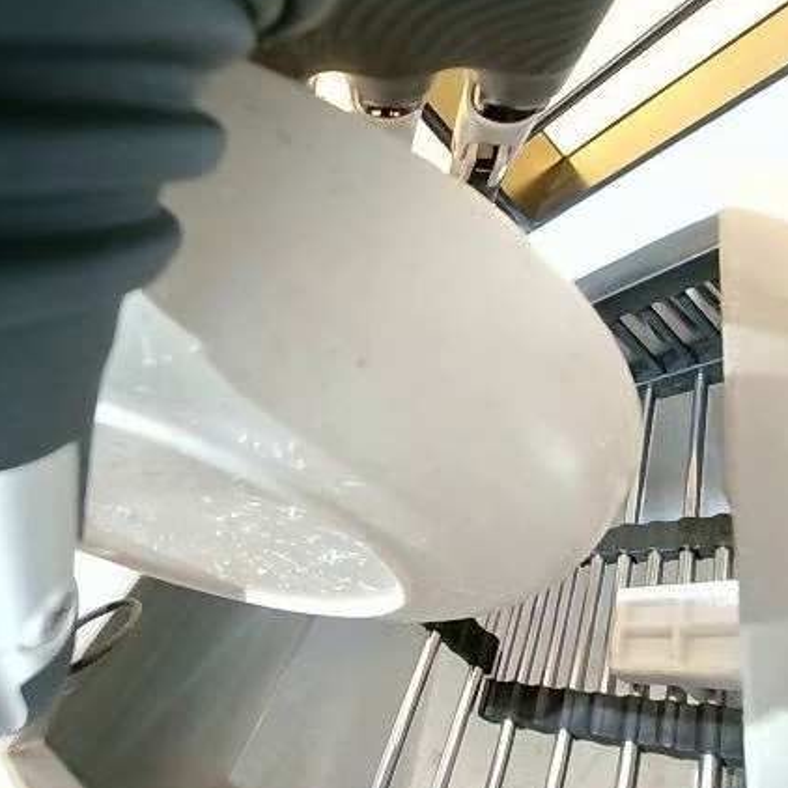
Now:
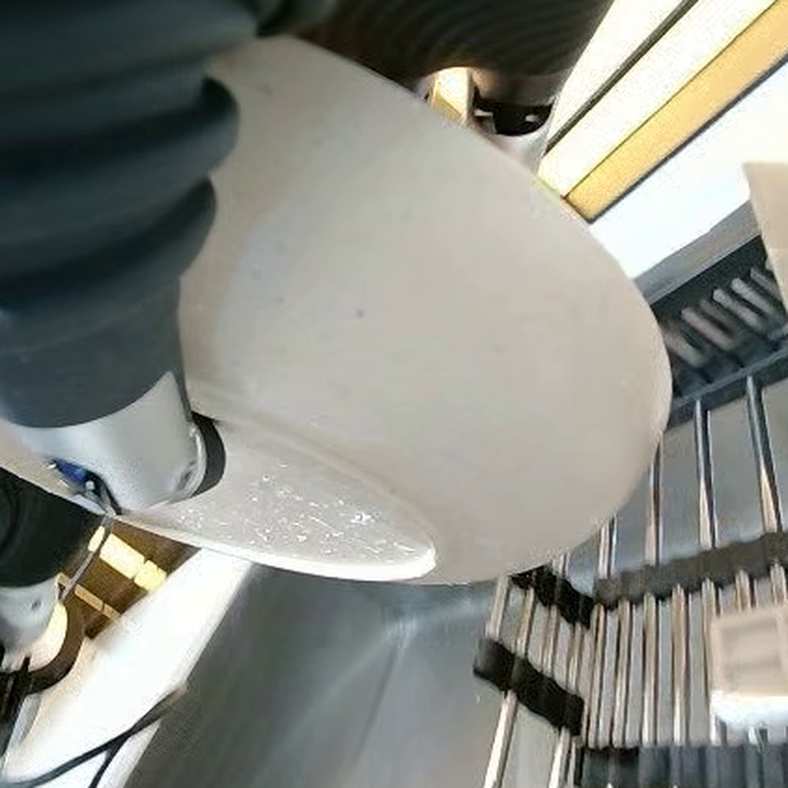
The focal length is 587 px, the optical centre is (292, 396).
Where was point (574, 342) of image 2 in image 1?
[561, 400]
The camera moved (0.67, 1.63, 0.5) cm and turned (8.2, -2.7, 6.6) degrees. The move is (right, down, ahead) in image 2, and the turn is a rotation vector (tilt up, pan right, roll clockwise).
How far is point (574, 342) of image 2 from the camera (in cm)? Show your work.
Same point in image 1: (561, 400)
Lens distortion: small
Without the rotation = (561, 400) rotated by (-8.2, 2.7, -6.6) degrees = (601, 452)
Parallax in y = 452 − 342 = 110 px
Pixels from centre = 452 − 396 = 56 px
Depth = (focal length × move down − pixels from centre × move ahead) ÷ parallax = (587 × 1.63 − 56 × 0.5) ÷ 110 = (956.81 − 28) ÷ 110 = 928.81 ÷ 110 = 8.4 cm
